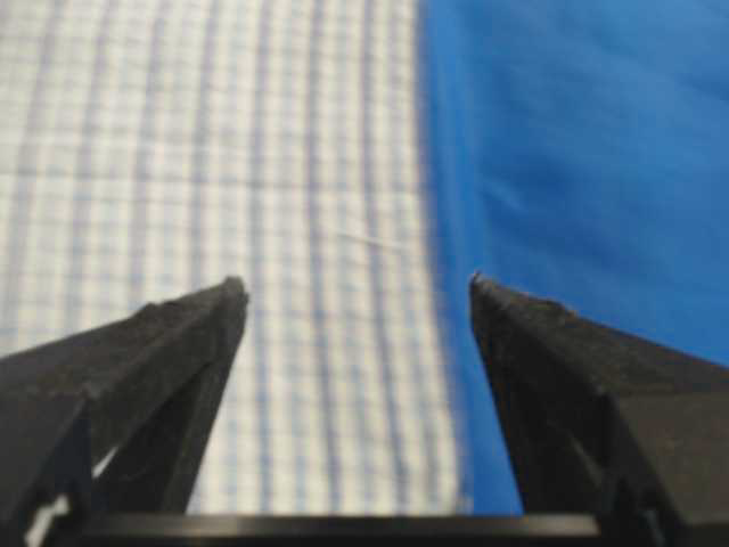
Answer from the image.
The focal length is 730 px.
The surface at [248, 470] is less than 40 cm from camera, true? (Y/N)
Y

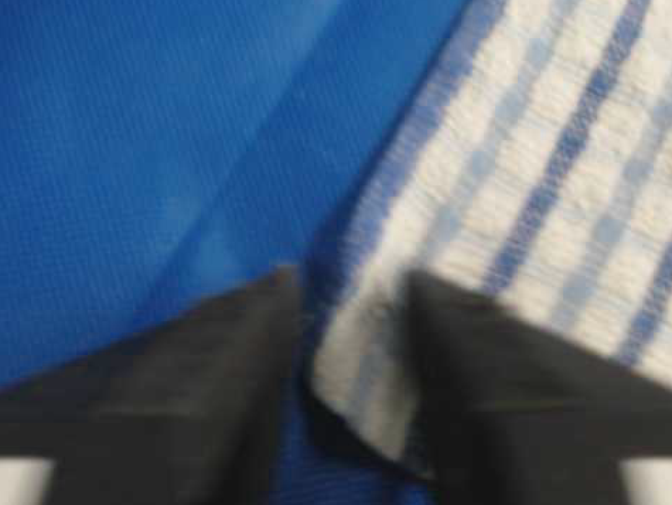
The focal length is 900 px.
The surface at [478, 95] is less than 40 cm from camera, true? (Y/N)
Y

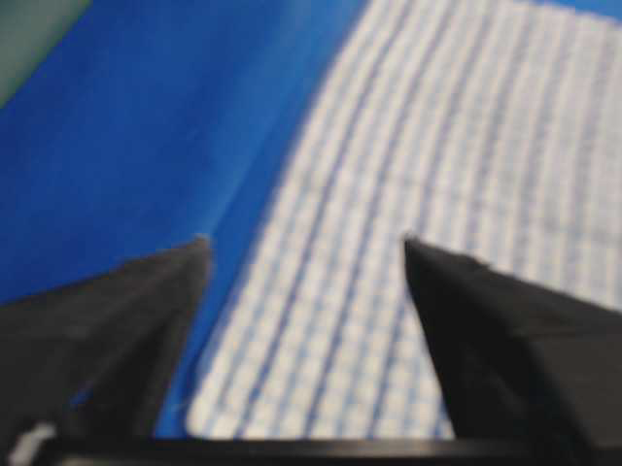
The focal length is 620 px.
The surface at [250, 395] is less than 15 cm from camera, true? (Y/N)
N

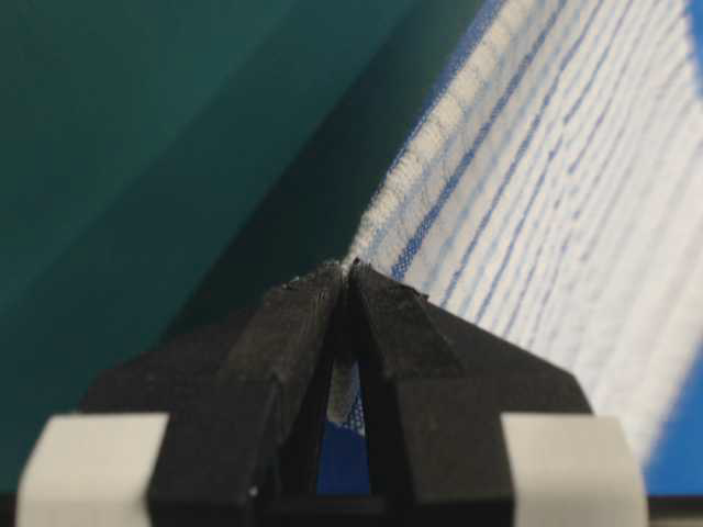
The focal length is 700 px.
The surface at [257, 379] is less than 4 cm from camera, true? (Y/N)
N

